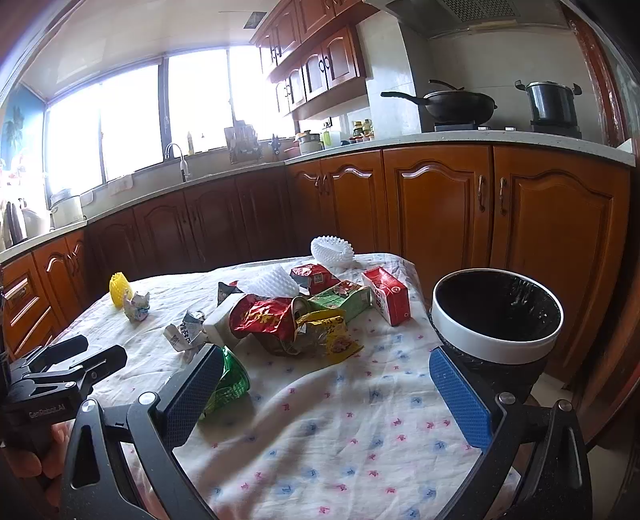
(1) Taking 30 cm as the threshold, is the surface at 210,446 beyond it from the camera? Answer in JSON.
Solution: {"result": false}
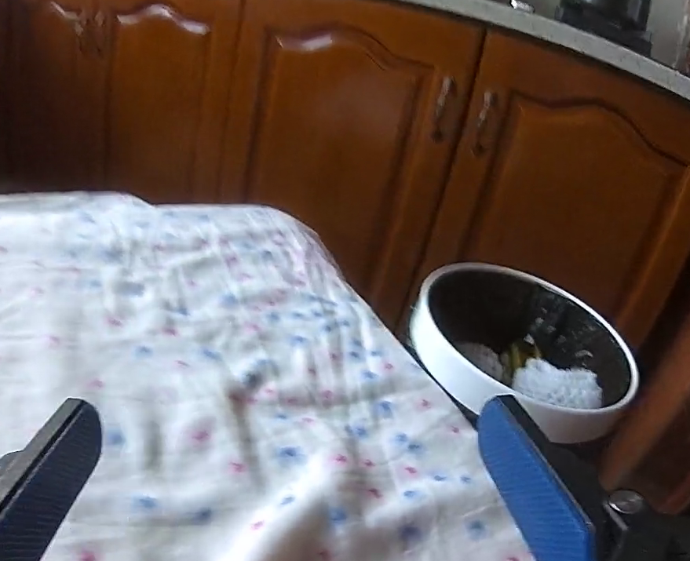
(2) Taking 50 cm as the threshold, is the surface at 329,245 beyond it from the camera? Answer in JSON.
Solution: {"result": true}
